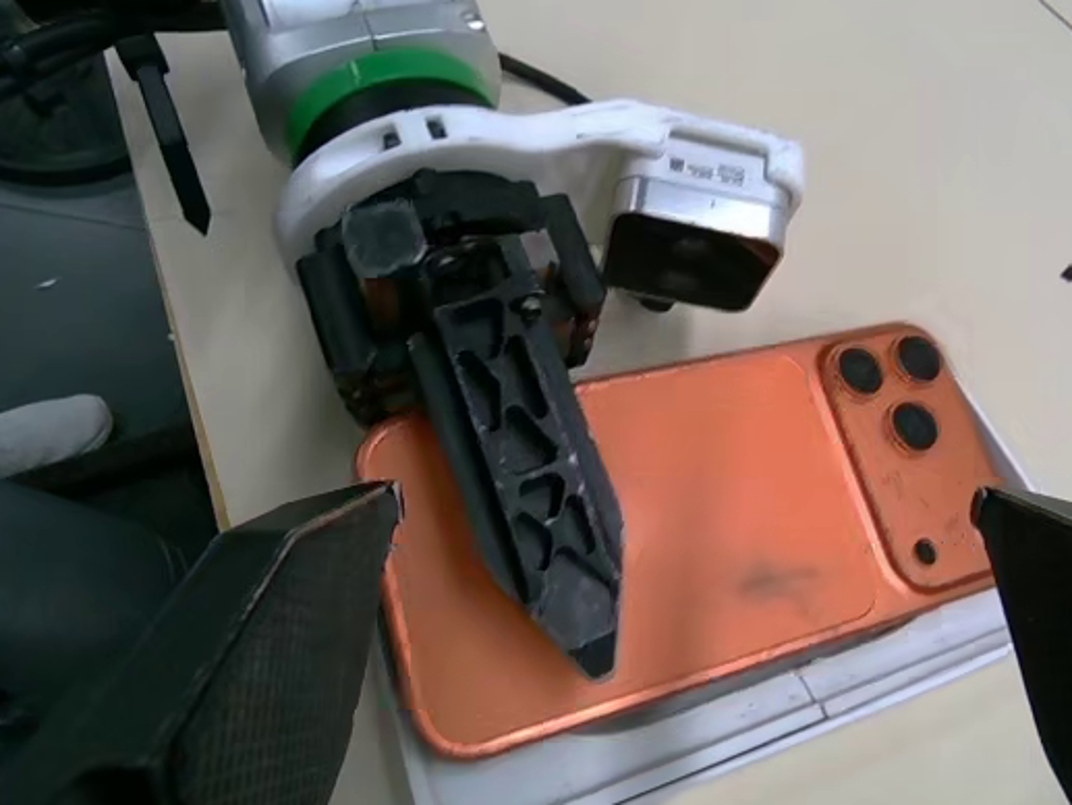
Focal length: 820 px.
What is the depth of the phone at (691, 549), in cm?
18.9
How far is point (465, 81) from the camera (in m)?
0.184
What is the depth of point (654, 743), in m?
0.189
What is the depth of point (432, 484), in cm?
17.0
